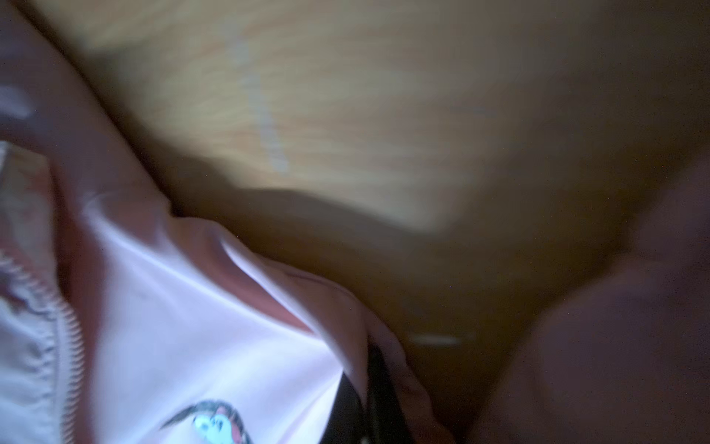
distance from the spot at pixel (303, 407) to the spot at pixel (372, 315) (millimeters): 52
lens-to-spot at pixel (489, 291) distance (millimeters): 79
the spot at pixel (303, 187) farther than the spot at pixel (445, 40) by (millimeters): 29
proximity winner the spot at pixel (395, 199) vs the spot at pixel (303, 407): spot at pixel (395, 199)
Euclidean distance the spot at pixel (395, 199) to the spot at pixel (445, 40) (millimeters): 43
the spot at pixel (372, 315) z distance from camera (millimeters): 96
